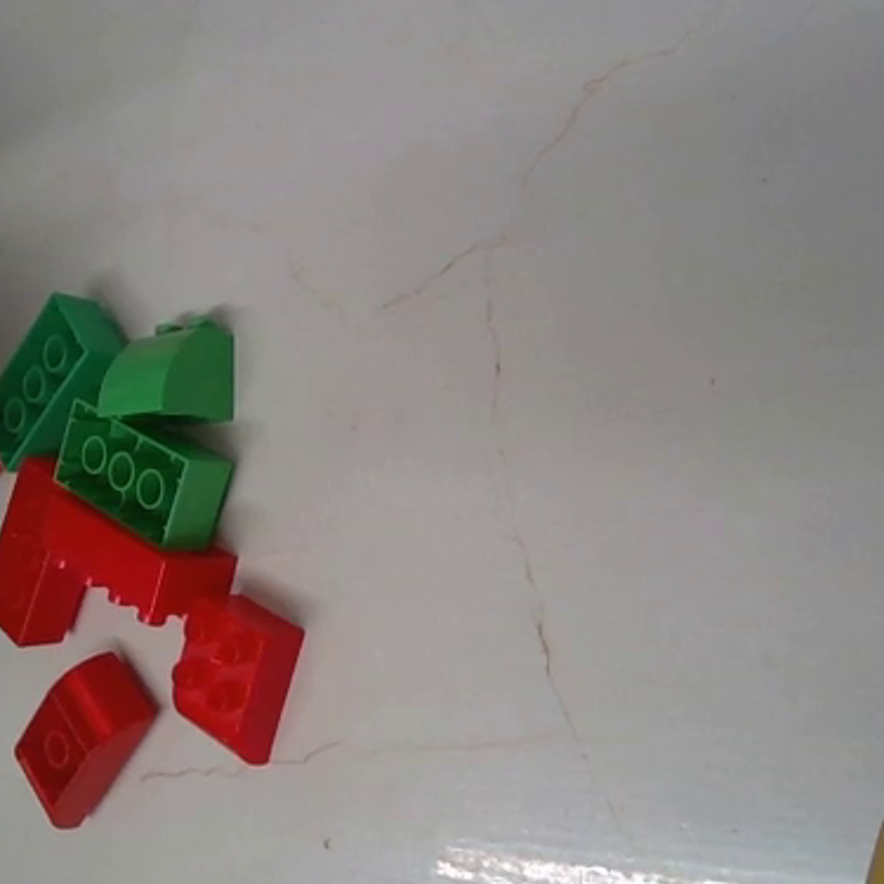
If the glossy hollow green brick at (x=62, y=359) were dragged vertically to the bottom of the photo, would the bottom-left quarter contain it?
Yes
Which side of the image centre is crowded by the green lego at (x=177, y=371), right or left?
Left
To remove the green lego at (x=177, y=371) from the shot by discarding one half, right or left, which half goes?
Left
